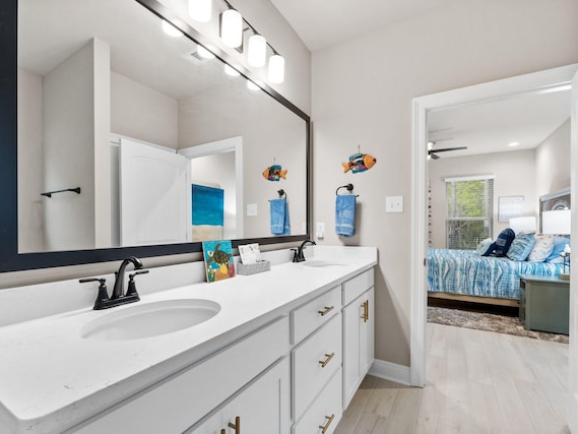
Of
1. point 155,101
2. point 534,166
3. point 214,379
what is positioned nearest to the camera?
point 214,379

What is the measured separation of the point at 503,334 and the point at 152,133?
351cm

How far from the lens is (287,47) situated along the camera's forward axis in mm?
2160

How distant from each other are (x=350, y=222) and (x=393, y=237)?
0.32 meters

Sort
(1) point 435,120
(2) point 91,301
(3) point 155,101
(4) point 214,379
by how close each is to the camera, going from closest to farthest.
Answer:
1. (4) point 214,379
2. (2) point 91,301
3. (3) point 155,101
4. (1) point 435,120

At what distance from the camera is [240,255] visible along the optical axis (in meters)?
1.62

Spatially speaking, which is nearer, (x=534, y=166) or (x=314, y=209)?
(x=314, y=209)

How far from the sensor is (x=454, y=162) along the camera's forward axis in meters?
6.07

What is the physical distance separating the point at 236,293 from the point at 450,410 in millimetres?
1568

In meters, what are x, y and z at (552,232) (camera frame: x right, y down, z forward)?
(3.15, 0.18, 3.44)

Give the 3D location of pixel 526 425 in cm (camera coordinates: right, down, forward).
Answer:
(132, 116, 160)

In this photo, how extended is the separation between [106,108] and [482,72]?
6.97 feet

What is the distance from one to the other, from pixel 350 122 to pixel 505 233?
131 inches

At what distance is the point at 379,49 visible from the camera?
217 centimetres

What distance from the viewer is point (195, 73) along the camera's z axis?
1422mm

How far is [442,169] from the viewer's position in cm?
616

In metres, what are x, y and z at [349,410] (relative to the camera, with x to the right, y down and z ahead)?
(0.37, 1.17, 1.74)

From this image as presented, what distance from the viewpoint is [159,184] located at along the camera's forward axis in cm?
124

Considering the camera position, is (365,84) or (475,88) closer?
(475,88)

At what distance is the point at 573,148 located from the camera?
1560 millimetres

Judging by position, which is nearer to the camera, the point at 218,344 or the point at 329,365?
the point at 218,344

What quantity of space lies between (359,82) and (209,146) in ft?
4.59

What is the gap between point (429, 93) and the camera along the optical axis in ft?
6.53
